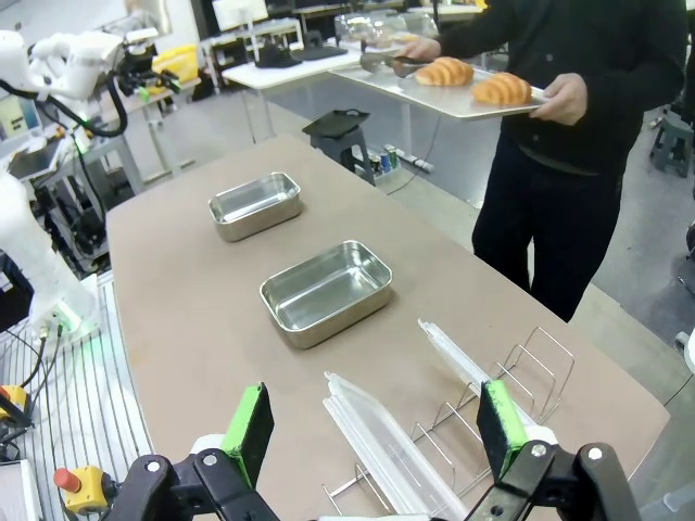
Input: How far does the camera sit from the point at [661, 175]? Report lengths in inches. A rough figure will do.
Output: 89 in.
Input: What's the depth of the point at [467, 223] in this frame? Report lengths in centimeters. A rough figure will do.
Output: 219 cm.
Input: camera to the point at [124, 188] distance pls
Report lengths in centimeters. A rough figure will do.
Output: 264 cm.
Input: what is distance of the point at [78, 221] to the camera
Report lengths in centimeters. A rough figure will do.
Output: 213 cm.
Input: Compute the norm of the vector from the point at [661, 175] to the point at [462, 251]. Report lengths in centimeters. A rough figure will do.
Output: 280 cm.
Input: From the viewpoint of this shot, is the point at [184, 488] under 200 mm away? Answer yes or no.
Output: Yes.
